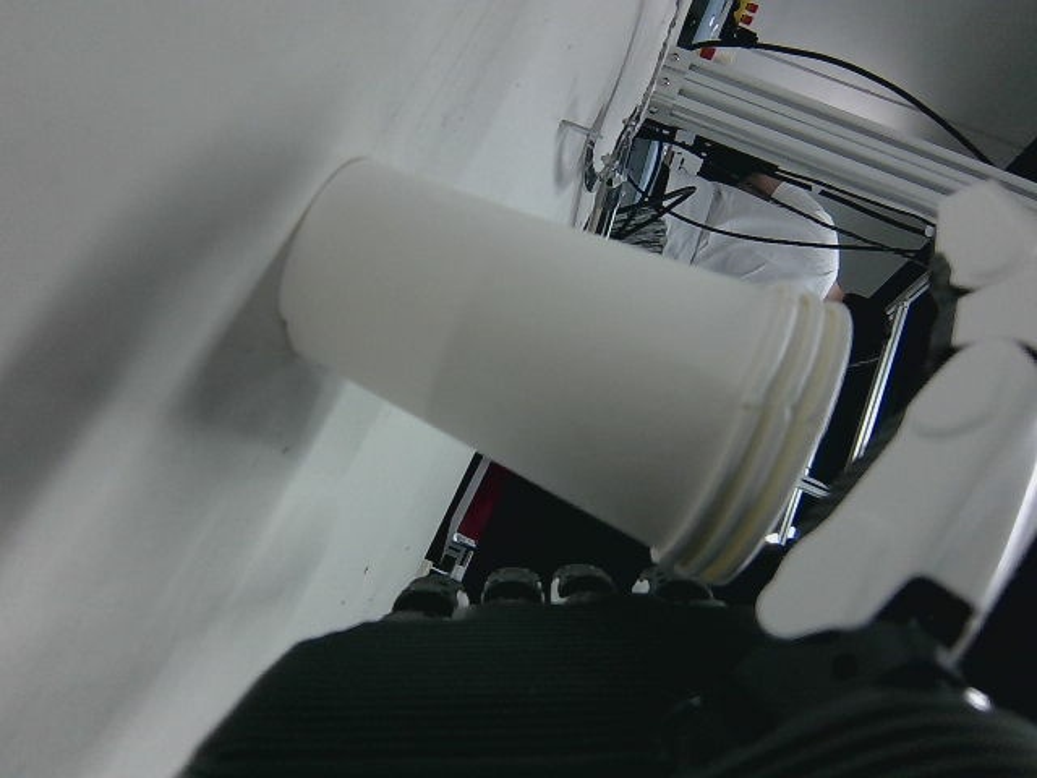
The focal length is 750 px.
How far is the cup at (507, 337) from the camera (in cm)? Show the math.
True span ≈ 12.3 cm
Endpoints: (291, 251), (808, 458)
Span in the image = √((808 − 291)² + (458 − 251)²) = 557 px
Distance = focal length × true span / span in the image = 750 × 12.3 / 557 = 16.6 cm
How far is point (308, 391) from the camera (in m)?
0.22
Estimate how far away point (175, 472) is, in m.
0.17
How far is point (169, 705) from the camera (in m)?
0.22
